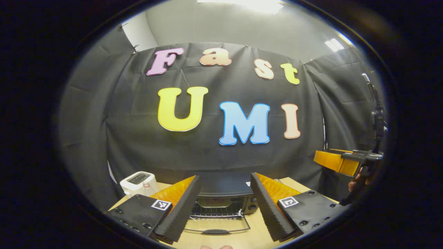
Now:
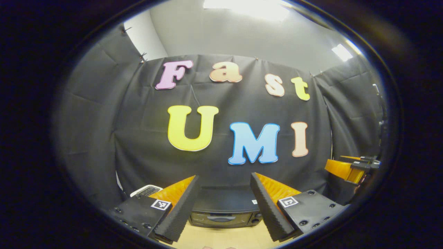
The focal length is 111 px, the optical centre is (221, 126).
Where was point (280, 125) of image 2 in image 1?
[270, 105]
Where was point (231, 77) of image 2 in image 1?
[220, 61]
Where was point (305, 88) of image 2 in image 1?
[295, 73]
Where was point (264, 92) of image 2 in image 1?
[253, 75]
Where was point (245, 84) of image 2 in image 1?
[234, 68]
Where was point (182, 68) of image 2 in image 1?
[173, 55]
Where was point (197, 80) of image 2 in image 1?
[187, 65]
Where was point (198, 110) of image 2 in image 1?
[187, 90]
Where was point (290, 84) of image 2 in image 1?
[280, 69]
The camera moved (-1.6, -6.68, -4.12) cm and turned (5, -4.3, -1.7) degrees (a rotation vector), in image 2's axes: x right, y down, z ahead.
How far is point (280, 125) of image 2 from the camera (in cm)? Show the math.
Match in image 1: (270, 105)
Lens distortion: too large to triangulate
Estimated depth ≈ 71.4 cm
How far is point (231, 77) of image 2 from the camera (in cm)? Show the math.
Match in image 1: (220, 61)
Lens distortion: too large to triangulate
Estimated depth ≈ 75.7 cm
